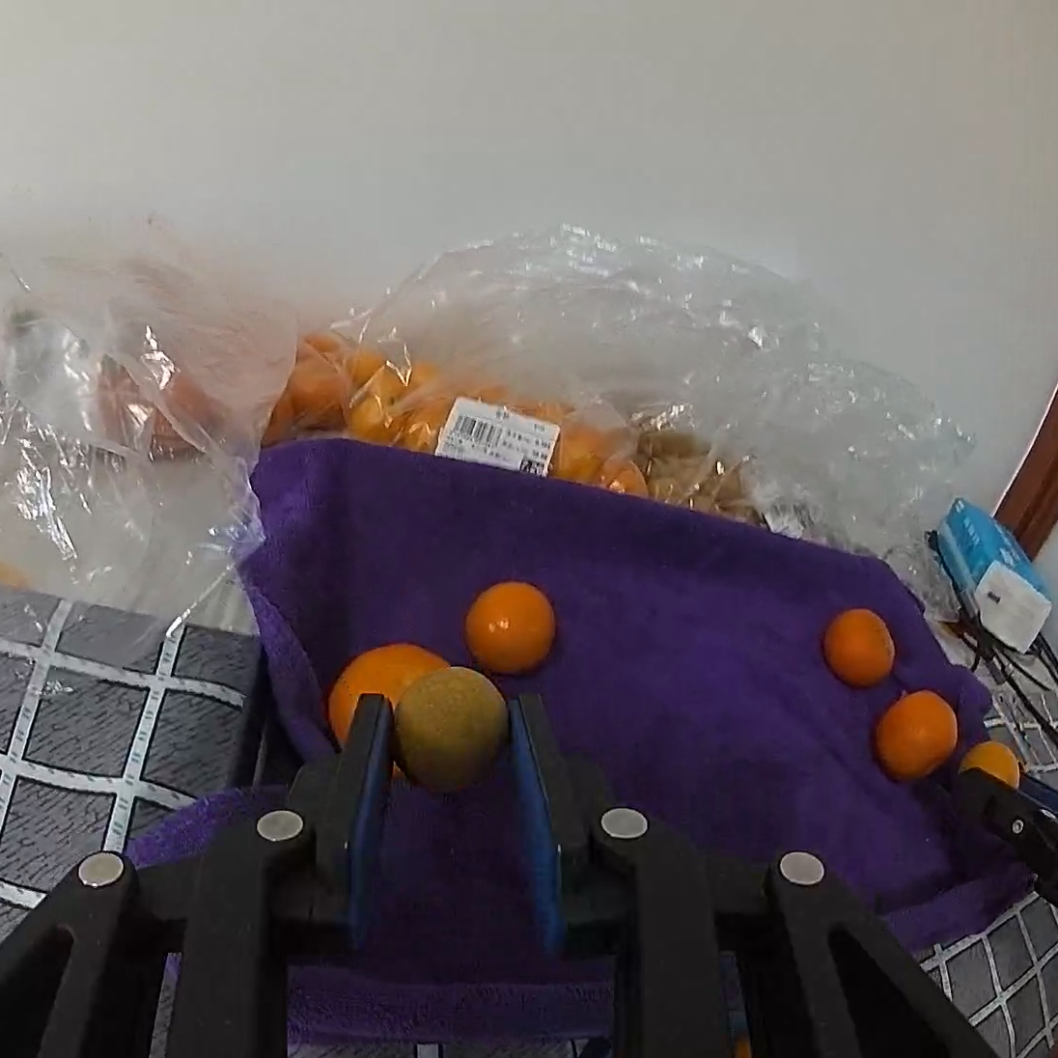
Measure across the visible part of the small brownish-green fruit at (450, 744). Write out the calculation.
Real size: about 2.4 cm
Edges: (450, 668), (450, 791)
Apparent size = 791 - 668 = 123 px
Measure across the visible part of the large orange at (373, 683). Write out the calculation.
Real size: about 3.3 cm
Edges: (329, 719), (420, 647)
Apparent size = sqrt((420 - 329)^2 + (719 - 647)^2) = 116 px
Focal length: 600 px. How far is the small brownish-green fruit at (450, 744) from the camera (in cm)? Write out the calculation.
Distance = focal length * real size / apparent size = 600 * 2.4 / 123 = 11.7 cm
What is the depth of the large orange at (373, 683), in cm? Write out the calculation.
Distance = focal length * real size / apparent size = 600 * 3.3 / 116 = 17.1 cm
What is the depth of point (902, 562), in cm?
35.0
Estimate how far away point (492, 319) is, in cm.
31.3
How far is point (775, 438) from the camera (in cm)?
33.4
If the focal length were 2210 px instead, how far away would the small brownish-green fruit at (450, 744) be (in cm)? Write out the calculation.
Distance = focal length * real size / apparent size = 2210 * 2.4 / 123 = 43.1 cm
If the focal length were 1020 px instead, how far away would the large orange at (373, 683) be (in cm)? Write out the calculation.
Distance = focal length * real size / apparent size = 1020 * 3.3 / 116 = 29.0 cm
